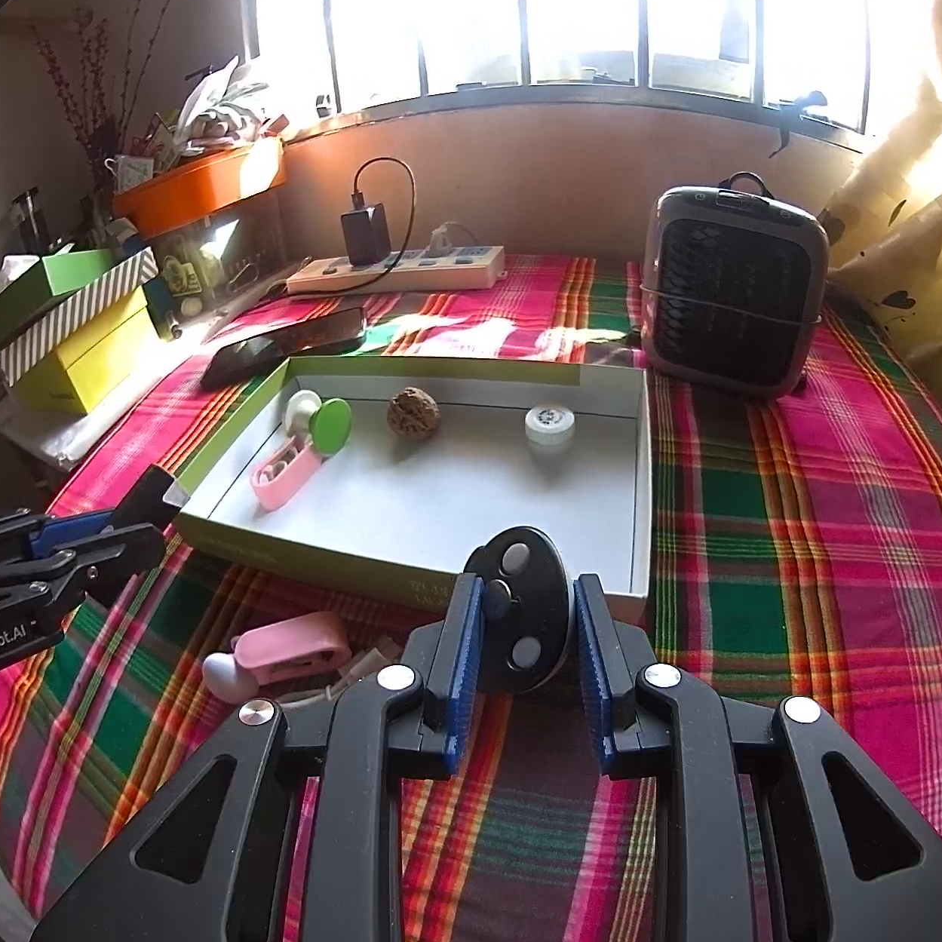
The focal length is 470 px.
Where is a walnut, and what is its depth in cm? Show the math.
Position in the image: (414, 416)
Edges: (390, 402), (437, 426)
Size in the image = √((437 - 390)² + (426 - 402)²) = 53 px
Real size ≈ 3.1 cm
Depth = focal length · real size / size in the image = 470 · 3.1 / 53 = 27.5 cm
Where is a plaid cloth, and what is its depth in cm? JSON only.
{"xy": [837, 556], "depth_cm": 19.4}
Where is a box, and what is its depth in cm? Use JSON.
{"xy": [389, 522], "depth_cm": 22.7}
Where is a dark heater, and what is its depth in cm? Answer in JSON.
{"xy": [733, 266], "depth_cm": 23.8}
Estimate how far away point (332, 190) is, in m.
0.554
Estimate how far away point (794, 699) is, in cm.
6.5
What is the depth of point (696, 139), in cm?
40.6
